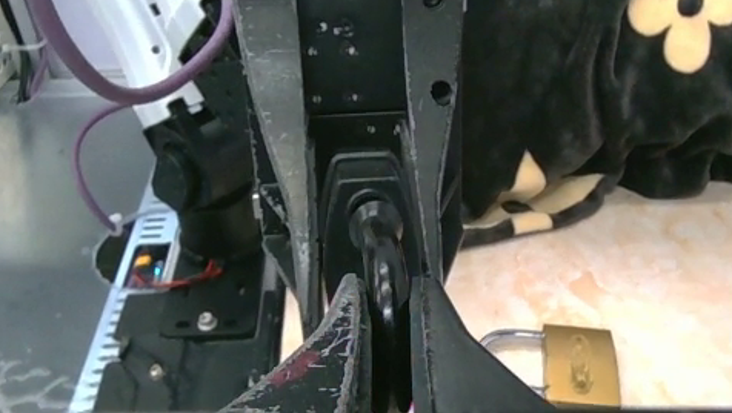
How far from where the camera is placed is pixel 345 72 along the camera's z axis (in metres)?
0.243

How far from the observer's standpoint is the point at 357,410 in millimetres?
78

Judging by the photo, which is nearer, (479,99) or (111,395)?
(111,395)

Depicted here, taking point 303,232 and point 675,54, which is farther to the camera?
point 675,54

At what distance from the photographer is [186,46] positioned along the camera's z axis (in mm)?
406

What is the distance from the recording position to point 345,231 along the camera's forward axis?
7.54 inches

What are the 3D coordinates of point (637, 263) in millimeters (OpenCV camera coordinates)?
(232, 49, 549)

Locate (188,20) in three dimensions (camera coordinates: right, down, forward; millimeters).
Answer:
(-101, -107, 388)

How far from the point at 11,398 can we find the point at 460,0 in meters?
0.414

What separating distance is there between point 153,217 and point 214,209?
116 mm

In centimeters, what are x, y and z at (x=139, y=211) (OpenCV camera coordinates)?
(-20.3, 0.4, 61.8)

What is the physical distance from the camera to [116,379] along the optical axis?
0.474 m

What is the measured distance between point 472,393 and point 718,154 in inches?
24.49

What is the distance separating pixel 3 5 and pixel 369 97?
0.643 meters

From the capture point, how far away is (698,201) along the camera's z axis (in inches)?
23.89

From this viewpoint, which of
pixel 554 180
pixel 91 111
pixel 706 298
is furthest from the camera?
pixel 91 111

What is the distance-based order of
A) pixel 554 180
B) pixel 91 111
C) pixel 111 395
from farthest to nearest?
1. pixel 91 111
2. pixel 554 180
3. pixel 111 395

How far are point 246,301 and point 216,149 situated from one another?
0.410ft

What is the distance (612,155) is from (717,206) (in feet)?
0.403

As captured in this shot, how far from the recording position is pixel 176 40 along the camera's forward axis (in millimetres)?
419

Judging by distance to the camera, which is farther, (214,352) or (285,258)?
(214,352)

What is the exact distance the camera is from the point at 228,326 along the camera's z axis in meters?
0.504

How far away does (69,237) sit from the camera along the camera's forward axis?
1.936 feet
